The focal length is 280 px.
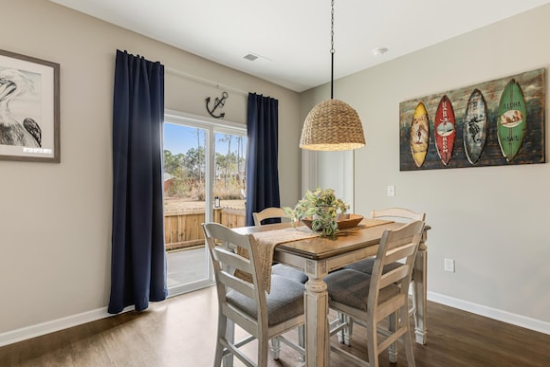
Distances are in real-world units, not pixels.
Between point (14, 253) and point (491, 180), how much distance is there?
404 cm

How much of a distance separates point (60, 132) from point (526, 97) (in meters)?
3.94

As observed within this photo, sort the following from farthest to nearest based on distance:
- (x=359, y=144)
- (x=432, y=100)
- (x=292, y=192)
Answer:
1. (x=292, y=192)
2. (x=432, y=100)
3. (x=359, y=144)

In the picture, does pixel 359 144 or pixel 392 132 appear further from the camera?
pixel 392 132

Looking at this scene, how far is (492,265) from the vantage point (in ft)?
8.05

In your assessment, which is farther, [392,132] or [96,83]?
[392,132]

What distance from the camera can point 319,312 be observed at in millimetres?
1268

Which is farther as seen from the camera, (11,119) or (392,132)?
(392,132)

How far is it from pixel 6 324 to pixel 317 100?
409 centimetres

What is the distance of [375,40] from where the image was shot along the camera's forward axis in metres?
2.83

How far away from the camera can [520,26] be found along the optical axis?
2.36 m

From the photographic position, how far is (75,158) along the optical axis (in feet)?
8.09

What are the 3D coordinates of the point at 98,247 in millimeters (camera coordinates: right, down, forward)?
(-1598, 578, 2563)

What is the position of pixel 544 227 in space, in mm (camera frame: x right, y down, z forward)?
(2232, 361, 2196)

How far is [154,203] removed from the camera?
2803mm

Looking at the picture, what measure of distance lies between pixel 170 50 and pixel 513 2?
3.17m

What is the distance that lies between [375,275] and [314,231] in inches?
20.4

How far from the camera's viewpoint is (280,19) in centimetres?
254

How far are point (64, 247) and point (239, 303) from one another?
5.92 feet

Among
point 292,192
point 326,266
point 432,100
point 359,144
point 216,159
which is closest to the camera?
point 326,266

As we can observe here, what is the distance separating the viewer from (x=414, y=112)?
3008mm

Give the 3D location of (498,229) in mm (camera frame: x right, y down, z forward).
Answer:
(2034, 415, 2433)

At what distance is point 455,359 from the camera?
1.84 meters
